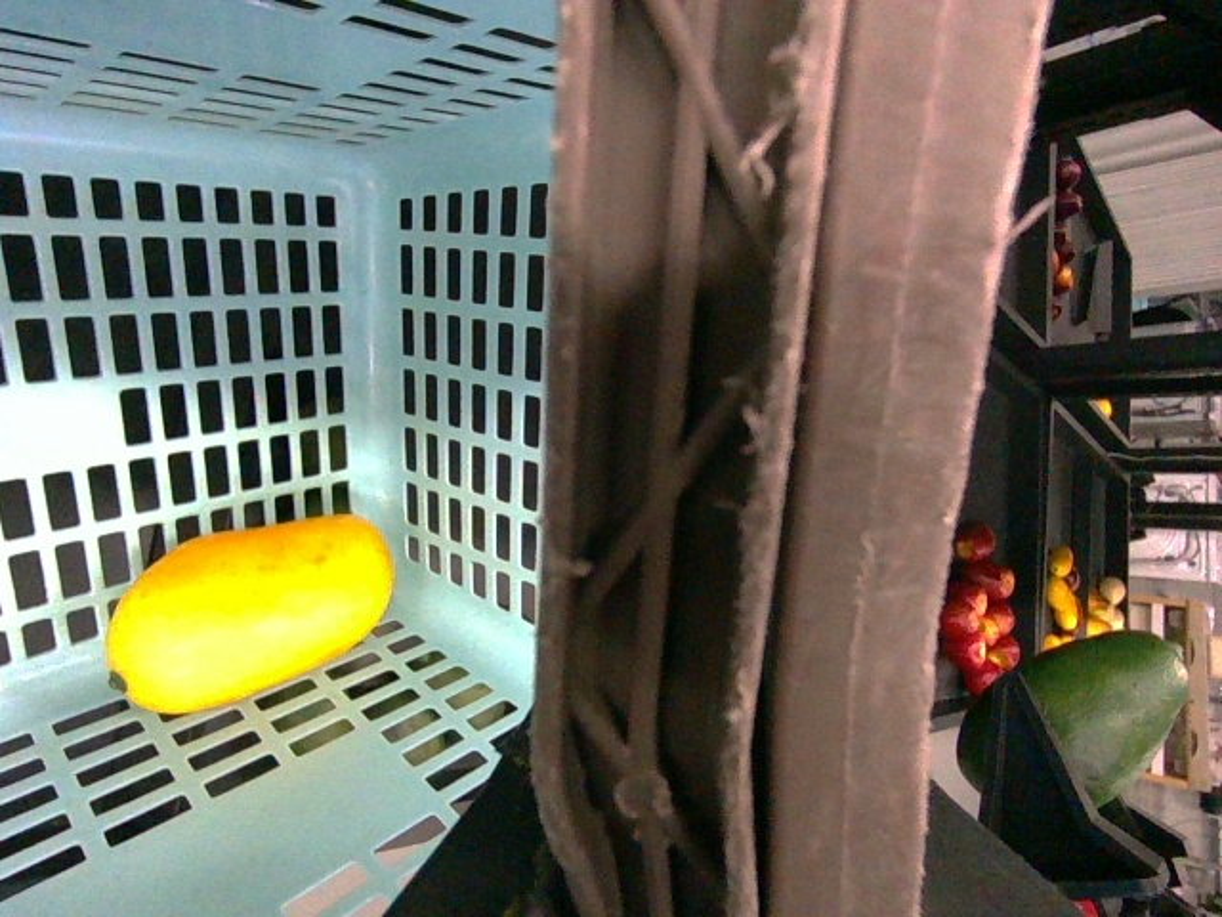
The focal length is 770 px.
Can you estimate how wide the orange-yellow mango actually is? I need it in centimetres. 6.2
